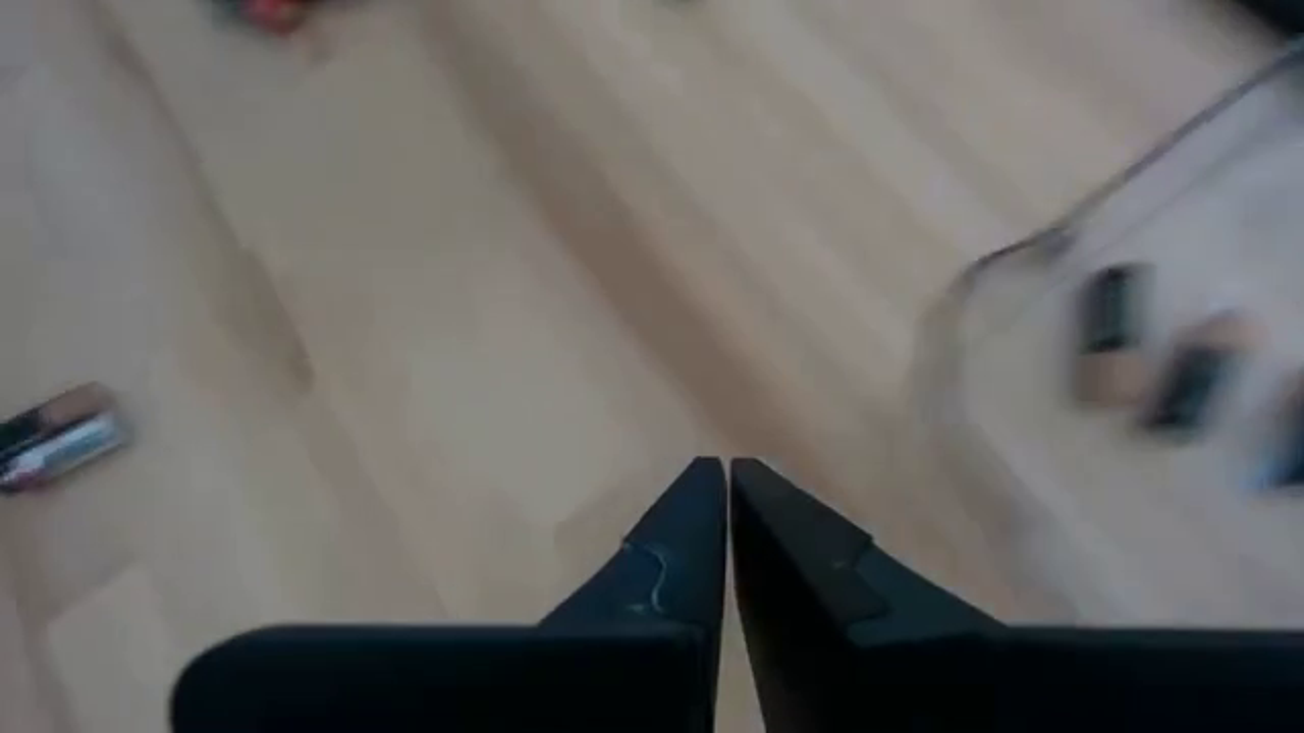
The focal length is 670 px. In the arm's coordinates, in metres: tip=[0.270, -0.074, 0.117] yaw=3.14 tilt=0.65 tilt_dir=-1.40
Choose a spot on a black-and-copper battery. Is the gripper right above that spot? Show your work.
Black-and-copper battery: pixel (70, 428)
Spot straight below the gripper: (733, 523)
Offset right in the picture ≈ -0.257 m
Offset up in the picture ≈ 0.036 m
Picture right, in the arm's axes = (cos(yaw), sin(yaw)) = (cos(3.14), sin(3.14)) = (-1.000, 0.002)
Picture up, in the arm's axes = (-sin(yaw), cos(yaw)) = (-0.002, -1.000)
Move = offset right × picture right + offset up × picture up = -0.257 × (-1.000, 0.002) + 0.036 × (-0.002, -1.000) = (0.257, -0.037) m
New position = tip + move = (0.270, -0.074) + (0.257, -0.037) = (0.527, -0.111) m
Distance to move = √(0.257² + (-0.037)²) = 0.260 m
Lined up (within 0.02 m)? 0.260 ≥ 0.02, so no
